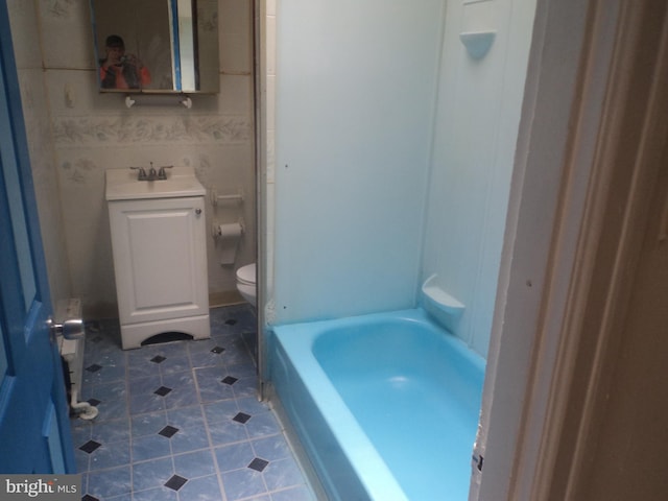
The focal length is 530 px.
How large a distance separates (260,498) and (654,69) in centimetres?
188

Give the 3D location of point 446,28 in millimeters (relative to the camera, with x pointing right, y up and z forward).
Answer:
(479, 948, 2244)

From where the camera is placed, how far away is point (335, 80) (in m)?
2.17

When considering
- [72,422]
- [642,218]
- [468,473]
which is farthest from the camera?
[72,422]

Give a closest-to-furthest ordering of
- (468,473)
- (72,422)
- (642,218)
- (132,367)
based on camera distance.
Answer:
1. (642,218)
2. (468,473)
3. (72,422)
4. (132,367)

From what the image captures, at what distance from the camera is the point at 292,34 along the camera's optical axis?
2.04 m

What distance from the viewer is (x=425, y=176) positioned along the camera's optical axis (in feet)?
8.06

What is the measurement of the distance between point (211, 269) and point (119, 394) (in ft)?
3.64

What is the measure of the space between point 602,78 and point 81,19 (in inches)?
116

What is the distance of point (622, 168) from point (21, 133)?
1.09 metres

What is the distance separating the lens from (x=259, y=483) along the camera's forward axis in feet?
6.57

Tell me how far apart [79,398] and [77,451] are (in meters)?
0.37

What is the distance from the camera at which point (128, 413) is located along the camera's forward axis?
7.82 feet

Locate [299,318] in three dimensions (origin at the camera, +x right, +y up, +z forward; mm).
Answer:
(-163, -318, 2445)

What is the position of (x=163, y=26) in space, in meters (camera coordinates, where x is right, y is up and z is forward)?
(-0.93, 1.22, 2.87)

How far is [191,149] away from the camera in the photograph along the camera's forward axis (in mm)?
3154

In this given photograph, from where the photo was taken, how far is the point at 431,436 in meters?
2.13

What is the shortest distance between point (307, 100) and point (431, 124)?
0.60m

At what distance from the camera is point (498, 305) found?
71cm

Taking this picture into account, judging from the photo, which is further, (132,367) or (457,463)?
(132,367)

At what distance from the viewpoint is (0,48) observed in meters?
0.94

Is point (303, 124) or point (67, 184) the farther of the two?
point (67, 184)

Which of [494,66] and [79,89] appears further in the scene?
[79,89]
